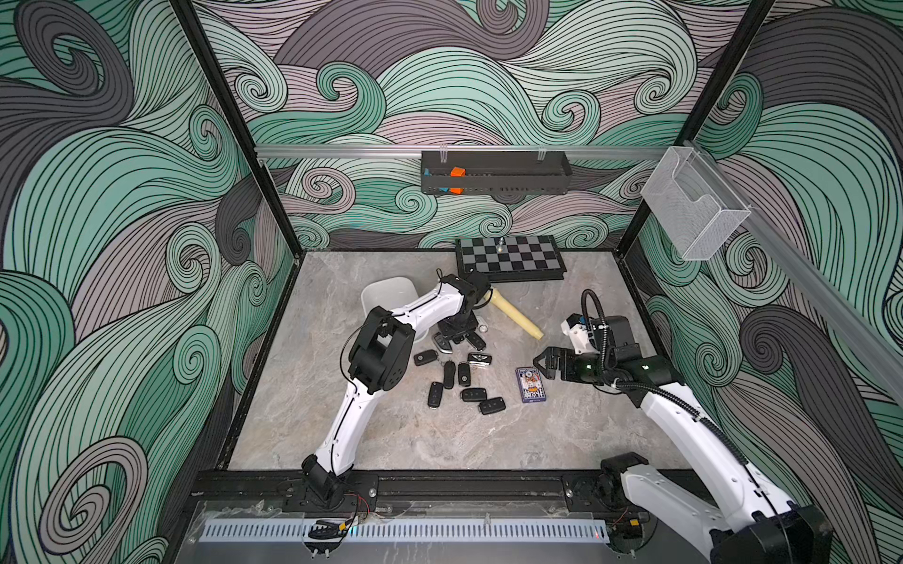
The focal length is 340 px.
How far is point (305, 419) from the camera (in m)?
0.860
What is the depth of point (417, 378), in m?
0.926
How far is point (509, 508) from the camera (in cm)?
73.4
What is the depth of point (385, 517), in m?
0.725
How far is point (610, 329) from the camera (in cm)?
61.0
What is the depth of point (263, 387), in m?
0.917
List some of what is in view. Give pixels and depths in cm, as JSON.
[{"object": "black VW key fob", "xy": [430, 356], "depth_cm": 95.9}, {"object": "black Bentley key fob", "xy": [474, 358], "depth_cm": 95.2}, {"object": "black plain key fob", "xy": [449, 366], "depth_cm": 93.6}, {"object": "black silver chessboard", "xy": [489, 259], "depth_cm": 116.4}, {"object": "blue playing cards box", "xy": [529, 378], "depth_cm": 90.3}, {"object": "black VW flip key", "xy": [465, 372], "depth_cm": 92.5}]
